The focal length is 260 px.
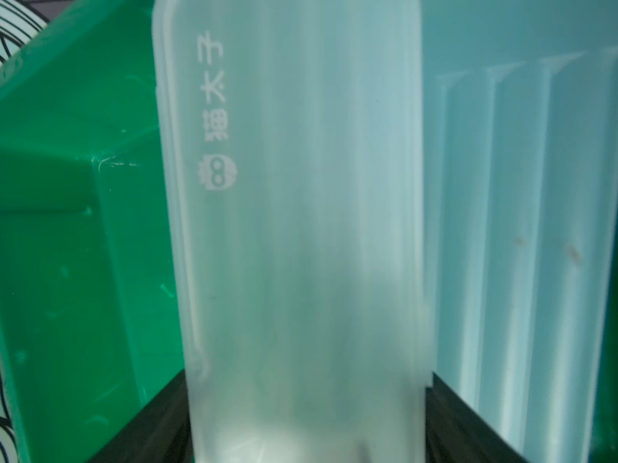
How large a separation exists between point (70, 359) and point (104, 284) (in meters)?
0.046

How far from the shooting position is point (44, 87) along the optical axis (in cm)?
11.4

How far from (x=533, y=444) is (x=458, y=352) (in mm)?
42

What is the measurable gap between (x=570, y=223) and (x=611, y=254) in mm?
15

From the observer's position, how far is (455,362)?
0.361 feet

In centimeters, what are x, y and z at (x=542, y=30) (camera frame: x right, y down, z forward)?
(8.1, -6.6, 9.1)

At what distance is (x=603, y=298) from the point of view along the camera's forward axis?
0.091 meters

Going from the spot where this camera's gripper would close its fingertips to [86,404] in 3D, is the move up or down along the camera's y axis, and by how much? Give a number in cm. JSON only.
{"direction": "down", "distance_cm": 5.1}

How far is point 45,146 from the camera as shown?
15.6 cm

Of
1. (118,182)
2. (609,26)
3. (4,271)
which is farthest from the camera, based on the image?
(118,182)

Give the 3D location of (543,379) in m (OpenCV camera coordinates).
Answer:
(0.090, 0.053, 0.100)

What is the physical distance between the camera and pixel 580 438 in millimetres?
97

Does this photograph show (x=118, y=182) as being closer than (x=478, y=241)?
No

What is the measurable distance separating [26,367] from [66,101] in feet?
0.448

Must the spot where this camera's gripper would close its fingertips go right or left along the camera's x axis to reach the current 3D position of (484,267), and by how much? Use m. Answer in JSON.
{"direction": "right", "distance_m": 0.070}

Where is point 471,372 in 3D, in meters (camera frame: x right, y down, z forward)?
(0.068, 0.055, 0.108)

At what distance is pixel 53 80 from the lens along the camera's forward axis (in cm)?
11.2

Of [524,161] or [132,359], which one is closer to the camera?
[524,161]

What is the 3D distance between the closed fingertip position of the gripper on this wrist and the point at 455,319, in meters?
0.065

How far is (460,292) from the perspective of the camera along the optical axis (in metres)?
0.107

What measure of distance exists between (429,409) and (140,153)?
0.197 m

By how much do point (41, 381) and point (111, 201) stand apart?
107mm

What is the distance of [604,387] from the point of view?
9.3 centimetres

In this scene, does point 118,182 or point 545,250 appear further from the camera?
point 118,182

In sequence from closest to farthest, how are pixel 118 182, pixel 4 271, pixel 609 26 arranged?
pixel 609 26 → pixel 4 271 → pixel 118 182

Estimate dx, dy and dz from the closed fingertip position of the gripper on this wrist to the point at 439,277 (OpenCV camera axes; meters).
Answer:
(0.055, -0.033, 0.014)

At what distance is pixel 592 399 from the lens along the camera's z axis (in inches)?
3.73
